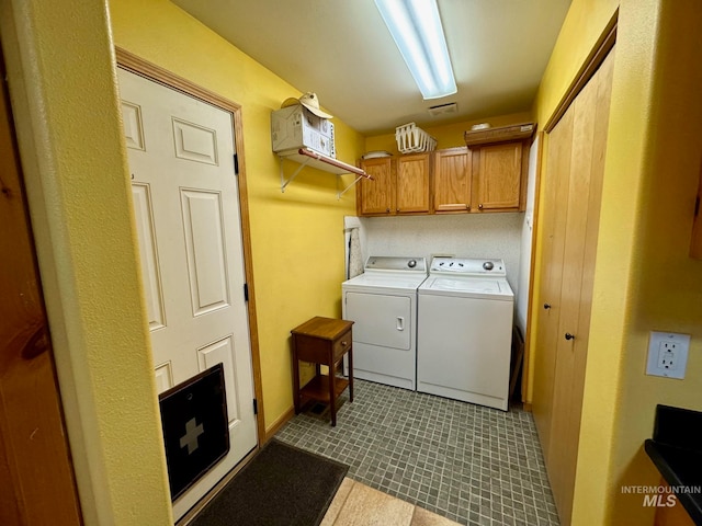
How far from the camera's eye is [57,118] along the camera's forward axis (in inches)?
18.3

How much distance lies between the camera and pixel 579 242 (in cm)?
120

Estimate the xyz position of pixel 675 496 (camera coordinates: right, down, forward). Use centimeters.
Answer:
(81, 58, 69)

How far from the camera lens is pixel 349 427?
2.03 metres

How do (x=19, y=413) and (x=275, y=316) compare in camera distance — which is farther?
(x=275, y=316)

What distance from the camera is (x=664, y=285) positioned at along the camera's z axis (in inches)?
28.0

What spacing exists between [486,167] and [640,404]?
7.24 ft

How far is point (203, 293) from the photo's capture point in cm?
149

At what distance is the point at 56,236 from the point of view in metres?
0.47

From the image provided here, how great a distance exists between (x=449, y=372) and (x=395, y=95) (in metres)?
2.28

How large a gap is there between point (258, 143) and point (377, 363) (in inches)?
81.7

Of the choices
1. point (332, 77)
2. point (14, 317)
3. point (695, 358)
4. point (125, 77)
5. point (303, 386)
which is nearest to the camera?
point (14, 317)

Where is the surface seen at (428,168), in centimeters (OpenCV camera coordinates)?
(77, -94, 275)

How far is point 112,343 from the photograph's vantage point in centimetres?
54

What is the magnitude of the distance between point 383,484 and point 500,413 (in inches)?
44.8

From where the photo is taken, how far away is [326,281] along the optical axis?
262 cm

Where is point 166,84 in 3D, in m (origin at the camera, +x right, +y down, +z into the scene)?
(-0.85, -0.82, 1.28)

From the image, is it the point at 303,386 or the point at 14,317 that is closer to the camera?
the point at 14,317

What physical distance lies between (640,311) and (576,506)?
85cm

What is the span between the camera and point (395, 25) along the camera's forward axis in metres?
1.37

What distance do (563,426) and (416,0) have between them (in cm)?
206

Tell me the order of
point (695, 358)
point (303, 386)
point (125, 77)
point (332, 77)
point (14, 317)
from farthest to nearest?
1. point (303, 386)
2. point (332, 77)
3. point (125, 77)
4. point (695, 358)
5. point (14, 317)

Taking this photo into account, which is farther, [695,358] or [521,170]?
[521,170]
